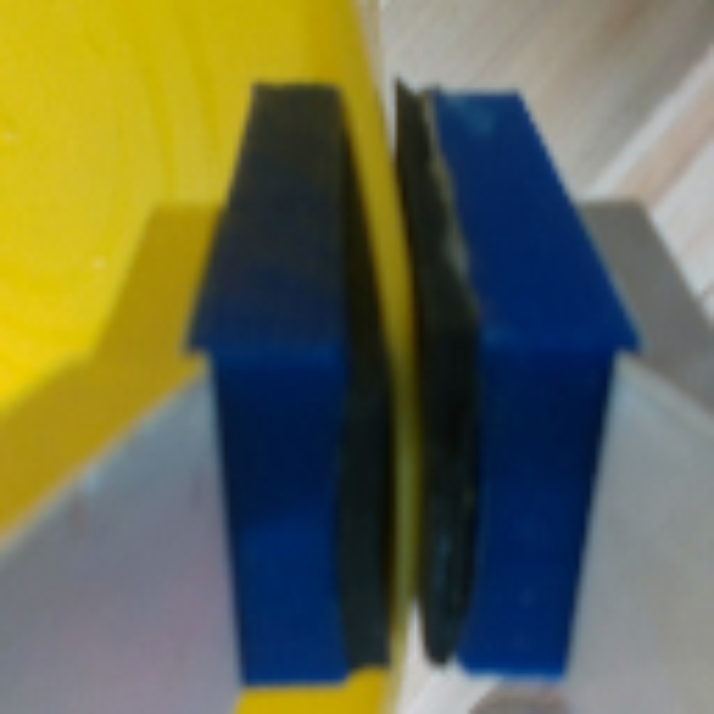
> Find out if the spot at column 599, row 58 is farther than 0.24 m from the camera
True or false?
True.
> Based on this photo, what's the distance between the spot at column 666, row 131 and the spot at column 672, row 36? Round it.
Roughly 0.05 m.
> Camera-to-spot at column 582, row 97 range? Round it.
Roughly 0.48 m.
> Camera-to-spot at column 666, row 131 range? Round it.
Roughly 0.51 m.
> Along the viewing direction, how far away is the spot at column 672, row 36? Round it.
Roughly 0.49 m.
